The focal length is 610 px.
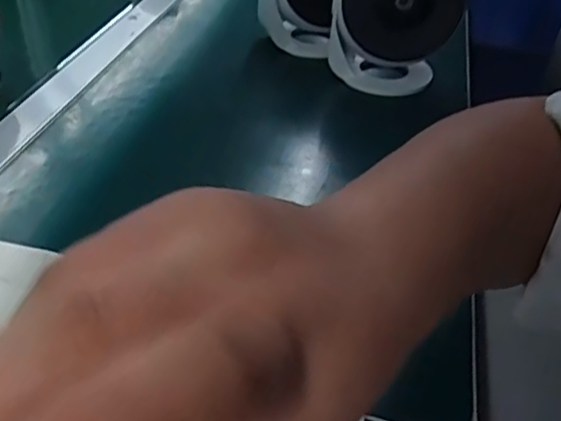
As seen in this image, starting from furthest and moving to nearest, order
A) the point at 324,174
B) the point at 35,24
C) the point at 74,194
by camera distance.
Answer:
the point at 35,24, the point at 324,174, the point at 74,194

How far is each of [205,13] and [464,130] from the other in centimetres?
49.3

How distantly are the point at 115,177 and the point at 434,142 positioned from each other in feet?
0.885

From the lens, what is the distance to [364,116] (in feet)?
2.022

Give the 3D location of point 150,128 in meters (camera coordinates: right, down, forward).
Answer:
(-0.115, -0.073, 0.535)

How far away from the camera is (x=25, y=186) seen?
0.442 m

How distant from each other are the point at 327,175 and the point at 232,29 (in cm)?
28.4

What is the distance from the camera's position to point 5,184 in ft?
1.450

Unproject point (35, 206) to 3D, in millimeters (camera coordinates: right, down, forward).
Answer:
(-175, -3, 424)

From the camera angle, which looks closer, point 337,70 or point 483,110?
point 483,110

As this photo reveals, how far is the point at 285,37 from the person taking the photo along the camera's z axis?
650 mm

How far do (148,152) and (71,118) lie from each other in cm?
7.5

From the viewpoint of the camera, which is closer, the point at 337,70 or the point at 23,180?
the point at 23,180

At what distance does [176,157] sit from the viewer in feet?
1.641

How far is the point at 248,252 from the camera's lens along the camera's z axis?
132 millimetres

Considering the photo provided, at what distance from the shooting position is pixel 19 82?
136.7 cm

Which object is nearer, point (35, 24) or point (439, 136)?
point (439, 136)

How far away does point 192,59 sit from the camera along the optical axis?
0.619 meters

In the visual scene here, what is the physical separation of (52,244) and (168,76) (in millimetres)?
264

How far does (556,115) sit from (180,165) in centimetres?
29.2

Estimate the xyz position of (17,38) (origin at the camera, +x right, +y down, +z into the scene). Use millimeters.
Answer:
(-586, -384, 1316)

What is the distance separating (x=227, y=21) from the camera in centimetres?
70.5

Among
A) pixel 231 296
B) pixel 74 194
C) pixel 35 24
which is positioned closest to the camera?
pixel 231 296
